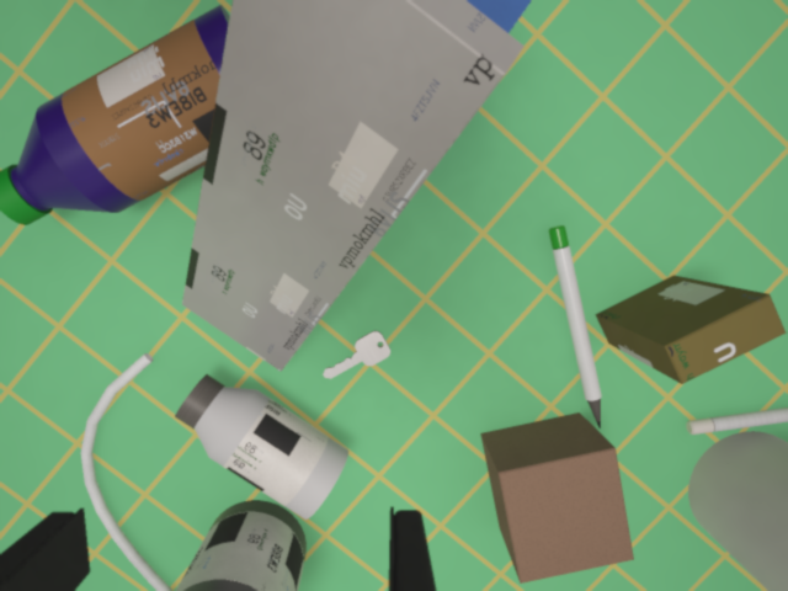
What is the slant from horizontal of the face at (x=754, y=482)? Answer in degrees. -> 90
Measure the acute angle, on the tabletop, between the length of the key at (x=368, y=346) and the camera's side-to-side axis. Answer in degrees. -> 30
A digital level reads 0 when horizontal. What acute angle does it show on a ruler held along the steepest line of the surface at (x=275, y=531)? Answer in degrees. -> 90
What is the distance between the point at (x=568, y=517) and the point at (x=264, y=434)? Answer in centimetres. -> 17.5
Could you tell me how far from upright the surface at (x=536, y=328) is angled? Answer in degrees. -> 90
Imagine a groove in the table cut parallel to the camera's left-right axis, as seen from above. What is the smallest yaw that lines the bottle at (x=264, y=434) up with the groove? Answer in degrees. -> 35
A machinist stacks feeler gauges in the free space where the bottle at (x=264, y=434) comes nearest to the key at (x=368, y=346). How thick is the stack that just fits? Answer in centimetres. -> 2.9
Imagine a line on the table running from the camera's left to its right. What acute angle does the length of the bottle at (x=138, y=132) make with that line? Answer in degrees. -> 28
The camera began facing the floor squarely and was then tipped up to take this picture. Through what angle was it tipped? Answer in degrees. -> 8
